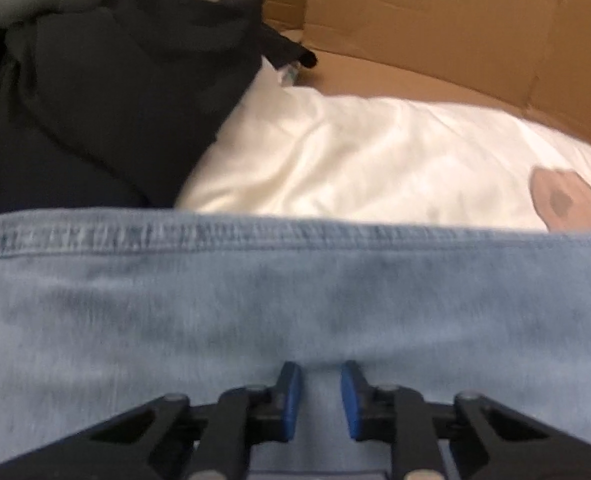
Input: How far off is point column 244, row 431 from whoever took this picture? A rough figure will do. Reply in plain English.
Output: 8 centimetres from the camera.
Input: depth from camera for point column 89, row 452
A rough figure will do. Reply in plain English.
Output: The depth is 6 centimetres.
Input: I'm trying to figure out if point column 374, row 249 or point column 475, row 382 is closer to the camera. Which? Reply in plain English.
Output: Going with point column 475, row 382.
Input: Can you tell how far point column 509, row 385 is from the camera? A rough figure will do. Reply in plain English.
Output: Somewhere near 14 centimetres.
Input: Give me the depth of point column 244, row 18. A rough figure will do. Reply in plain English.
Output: 22 centimetres.
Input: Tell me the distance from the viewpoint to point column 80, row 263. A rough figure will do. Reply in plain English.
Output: 15 centimetres.
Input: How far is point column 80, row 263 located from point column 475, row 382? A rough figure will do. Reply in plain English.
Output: Approximately 19 centimetres.
